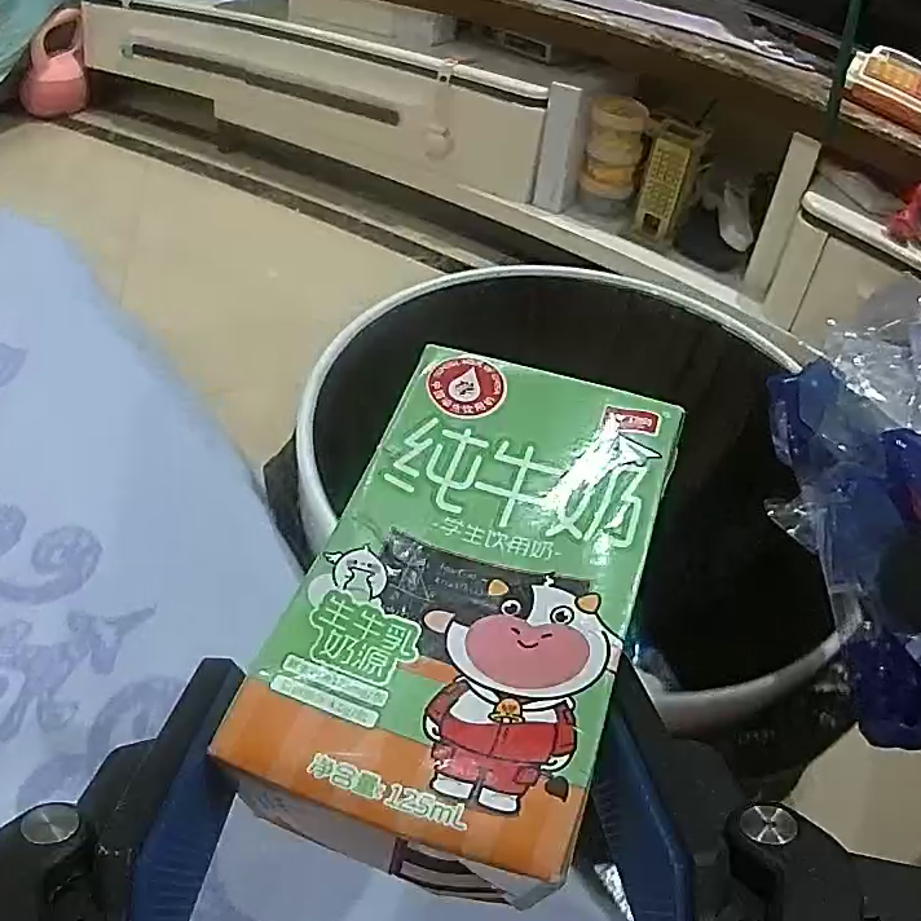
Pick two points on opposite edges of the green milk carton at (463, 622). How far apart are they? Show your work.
True size ≈ 4.5 cm
Opposite edges: (304, 582), (624, 664)
Apparent size = sqrt((624 - 304)^2 + (664 - 582)^2) = 330 px
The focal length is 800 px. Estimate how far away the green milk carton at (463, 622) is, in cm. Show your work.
Depth = focal length * true size / apparent size = 800 * 4.5 / 330 = 10.9 cm
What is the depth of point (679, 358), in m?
0.33
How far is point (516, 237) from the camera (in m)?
1.30
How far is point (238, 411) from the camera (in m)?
1.03
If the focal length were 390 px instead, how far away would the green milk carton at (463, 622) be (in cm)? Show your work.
Depth = focal length * true size / apparent size = 390 * 4.5 / 330 = 5.3 cm
